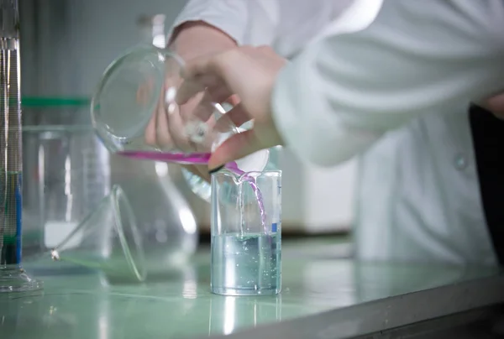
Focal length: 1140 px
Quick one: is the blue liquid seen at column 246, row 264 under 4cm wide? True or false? False.
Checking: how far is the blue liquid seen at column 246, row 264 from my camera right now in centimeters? ~95.1cm.
